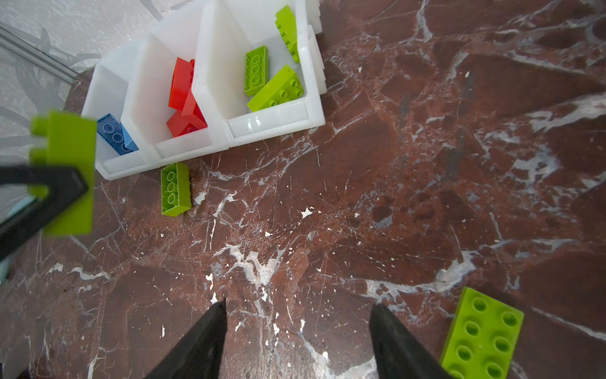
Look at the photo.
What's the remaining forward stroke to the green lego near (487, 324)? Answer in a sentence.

For the fingertips to be even with the green lego near (487, 324), the arm must advance 2.8 centimeters.

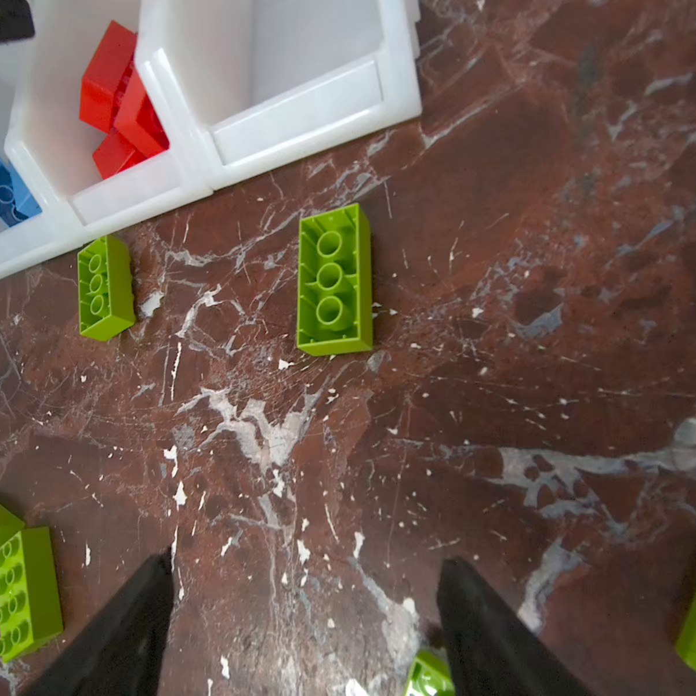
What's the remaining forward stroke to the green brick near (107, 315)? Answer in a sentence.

For the fingertips to be even with the green brick near (107, 315), the arm must advance 19.1 centimeters.

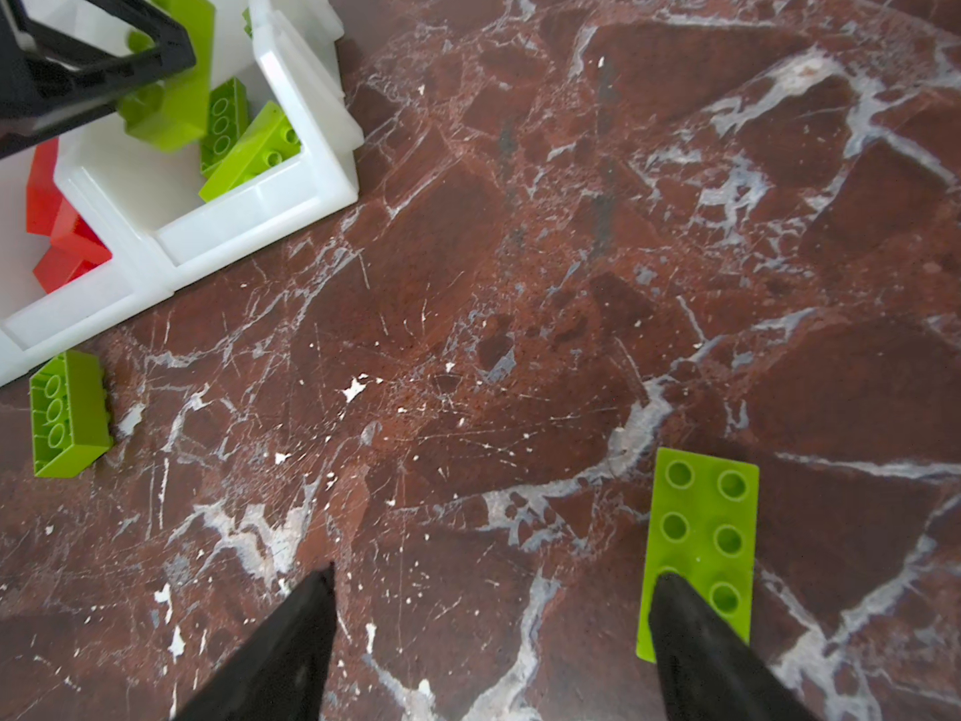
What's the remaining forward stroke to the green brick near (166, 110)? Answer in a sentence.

For the fingertips to be even with the green brick near (166, 110), the arm must advance 17.0 centimeters.

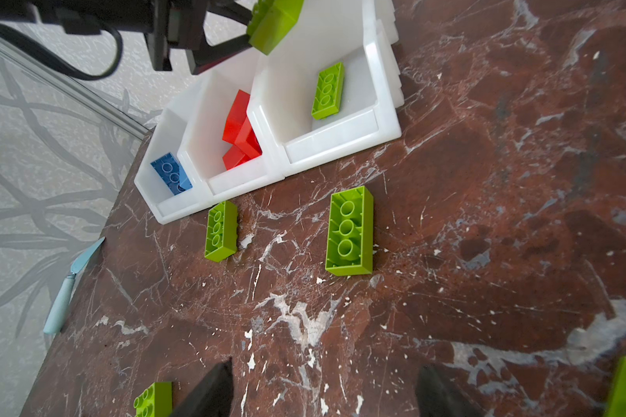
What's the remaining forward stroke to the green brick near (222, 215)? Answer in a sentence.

For the fingertips to be even with the green brick near (222, 215), the arm must advance 23.3 centimeters.

